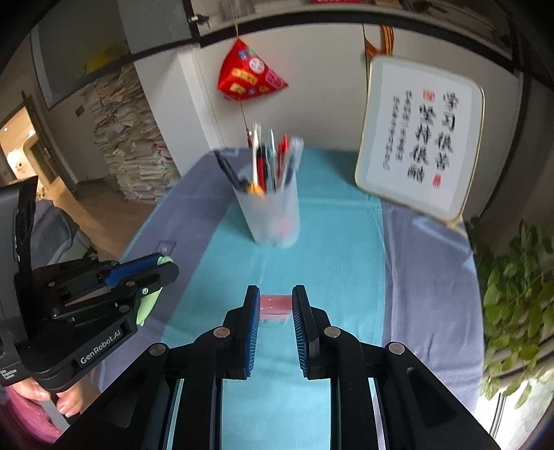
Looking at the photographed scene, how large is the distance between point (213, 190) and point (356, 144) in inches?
18.32

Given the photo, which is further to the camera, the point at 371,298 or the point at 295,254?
the point at 295,254

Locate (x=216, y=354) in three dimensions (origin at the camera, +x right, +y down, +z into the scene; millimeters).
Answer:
(-20, 41, 64)

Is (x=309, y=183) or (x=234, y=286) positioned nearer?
(x=234, y=286)

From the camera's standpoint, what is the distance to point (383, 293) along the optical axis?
8.62 inches

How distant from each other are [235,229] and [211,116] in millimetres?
568

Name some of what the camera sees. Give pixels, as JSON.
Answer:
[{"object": "green plant", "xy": [516, 294]}]

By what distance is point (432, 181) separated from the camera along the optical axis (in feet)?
0.82

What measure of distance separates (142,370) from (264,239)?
23.7 centimetres

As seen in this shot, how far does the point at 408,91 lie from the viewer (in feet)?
0.71

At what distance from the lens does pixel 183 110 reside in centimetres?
60.4

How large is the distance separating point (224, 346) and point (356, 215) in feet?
0.92

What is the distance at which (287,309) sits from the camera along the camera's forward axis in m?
0.12

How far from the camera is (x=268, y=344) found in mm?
206

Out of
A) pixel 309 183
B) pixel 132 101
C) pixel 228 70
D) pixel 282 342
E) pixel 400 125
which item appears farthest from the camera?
pixel 132 101

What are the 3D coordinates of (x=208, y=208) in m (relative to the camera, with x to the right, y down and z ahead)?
(-0.118, -0.049, 0.364)

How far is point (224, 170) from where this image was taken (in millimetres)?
212

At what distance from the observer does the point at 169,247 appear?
0.32 metres
